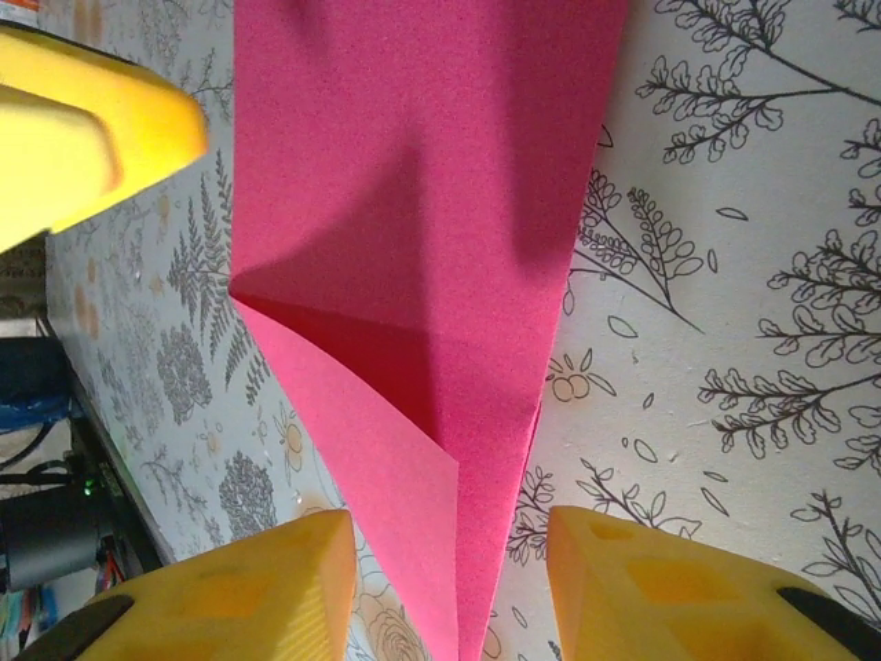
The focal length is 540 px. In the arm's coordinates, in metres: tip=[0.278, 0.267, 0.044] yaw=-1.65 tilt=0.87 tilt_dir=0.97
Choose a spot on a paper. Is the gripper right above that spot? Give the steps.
Paper: pixel (417, 138)
Where the gripper would land: (557, 488)
Gap right in the picture ≈ -0.028 m
Gap up in the picture ≈ 0.078 m
Picture right, in the arm's axes = (cos(yaw), sin(yaw)) = (cos(-1.65), sin(-1.65)) = (-0.079, -0.997)
Picture up, in the arm's axes = (-sin(yaw), cos(yaw)) = (0.997, -0.079)
Move = gap right · picture right + gap up · picture up = -0.028 · (-0.079, -0.997) + 0.078 · (0.997, -0.079) = (0.080, 0.022) m
New position = tip + move = (0.278, 0.267) + (0.080, 0.022) = (0.358, 0.289) m
Distance to move = √(0.080² + 0.022²) = 0.083 m
Lined up (within 0.02 m)? 0.083 ≥ 0.02, so no
